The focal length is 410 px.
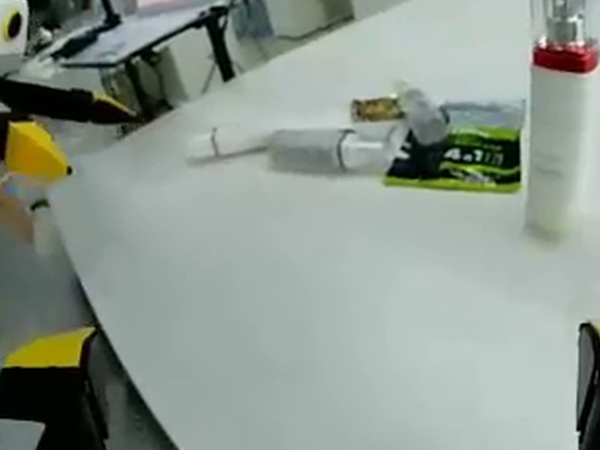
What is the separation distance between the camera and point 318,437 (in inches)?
7.73

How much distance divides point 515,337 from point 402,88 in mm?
307

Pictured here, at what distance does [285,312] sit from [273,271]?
0.136 feet

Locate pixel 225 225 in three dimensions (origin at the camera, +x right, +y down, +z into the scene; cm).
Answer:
(-6.7, 0.1, 36.5)

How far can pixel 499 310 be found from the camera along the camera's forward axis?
0.724ft

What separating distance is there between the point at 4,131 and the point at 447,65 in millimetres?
532

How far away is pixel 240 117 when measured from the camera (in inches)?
21.86

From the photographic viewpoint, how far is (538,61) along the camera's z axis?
0.611 ft

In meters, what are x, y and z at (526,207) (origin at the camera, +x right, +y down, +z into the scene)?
(0.157, -0.008, 0.258)

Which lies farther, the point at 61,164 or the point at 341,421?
the point at 61,164

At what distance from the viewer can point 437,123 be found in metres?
0.35

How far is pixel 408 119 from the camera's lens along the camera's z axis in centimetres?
38.2

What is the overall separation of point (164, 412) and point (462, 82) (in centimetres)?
47.4

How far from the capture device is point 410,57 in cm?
57.9

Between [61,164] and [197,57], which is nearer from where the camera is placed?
[61,164]

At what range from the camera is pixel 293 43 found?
3574 mm

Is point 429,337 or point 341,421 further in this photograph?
point 429,337

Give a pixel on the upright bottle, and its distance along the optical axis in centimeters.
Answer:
(563, 131), 19.6 centimeters
